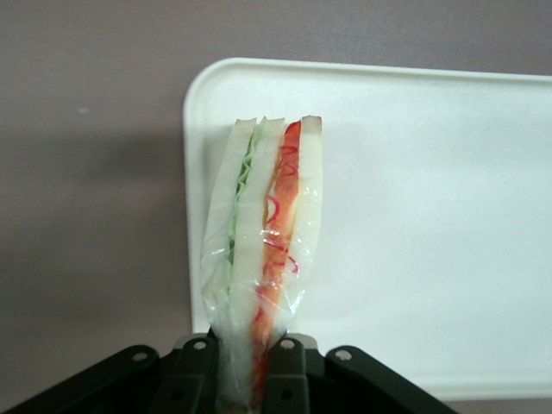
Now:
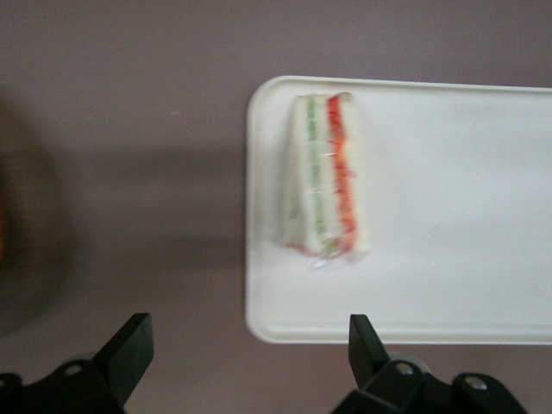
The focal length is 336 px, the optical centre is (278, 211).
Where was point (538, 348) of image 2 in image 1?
out of view
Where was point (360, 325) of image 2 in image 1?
on the gripper
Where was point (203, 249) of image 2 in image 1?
[134, 288]
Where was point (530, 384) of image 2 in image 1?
out of view
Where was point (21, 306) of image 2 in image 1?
out of view
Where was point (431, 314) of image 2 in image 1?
[428, 360]
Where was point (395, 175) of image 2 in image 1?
[384, 191]
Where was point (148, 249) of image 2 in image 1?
[61, 290]
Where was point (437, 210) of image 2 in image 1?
[438, 235]
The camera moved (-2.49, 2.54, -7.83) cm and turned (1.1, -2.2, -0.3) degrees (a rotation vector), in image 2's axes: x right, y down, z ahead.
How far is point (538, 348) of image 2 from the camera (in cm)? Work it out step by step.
In image 1: out of view, so can't triangulate
Depth ≈ 38.2 cm
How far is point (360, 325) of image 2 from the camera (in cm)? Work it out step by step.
In image 1: it moves with the camera, so can't triangulate
Depth ≈ 13.3 cm
